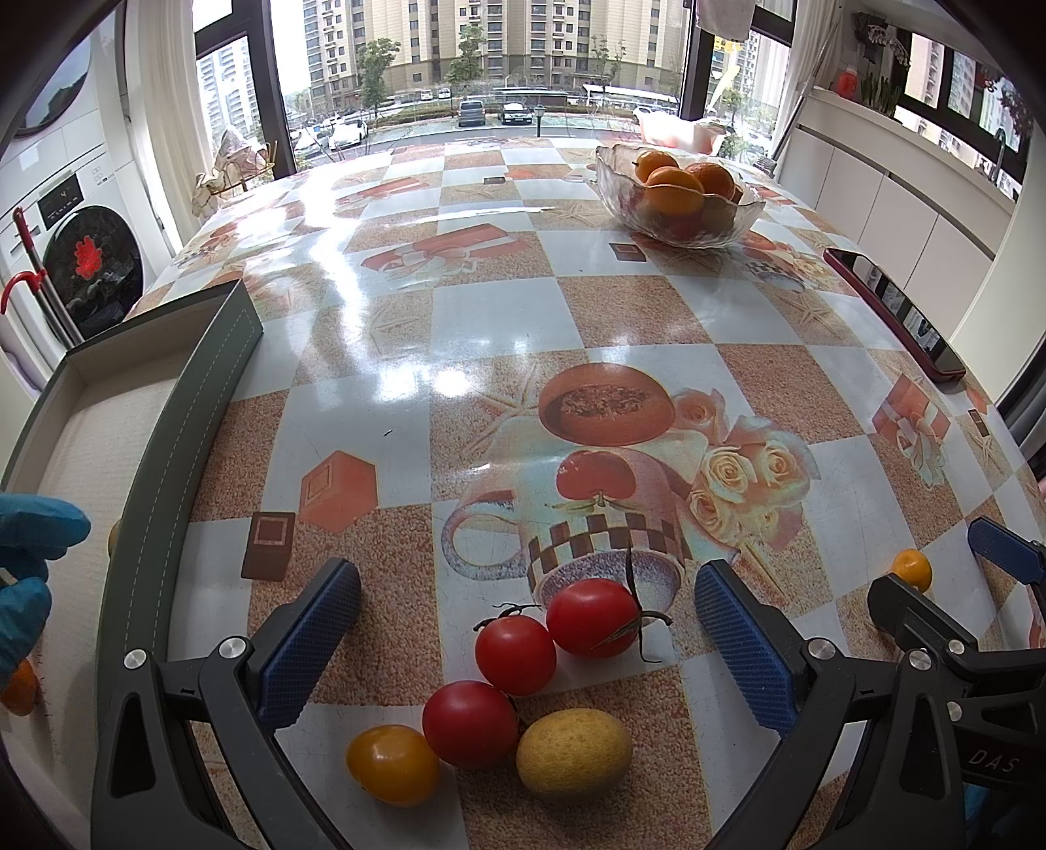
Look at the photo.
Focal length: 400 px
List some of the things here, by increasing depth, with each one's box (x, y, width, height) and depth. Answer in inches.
1. orange fruit: [345, 724, 95, 84], 2.7 in
2. red tomato: [422, 681, 96, 89], 2.9 in
3. red tomato: [475, 615, 81, 81], 3.4 in
4. red tomato: [546, 578, 94, 80], 3.6 in
5. orange fruit: [645, 167, 59, 49], 7.6 in
6. orange fruit: [684, 161, 51, 38], 8.0 in
7. glass fruit bowl: [596, 144, 169, 104], 8.2 in
8. orange fruit: [634, 150, 44, 32], 9.6 in

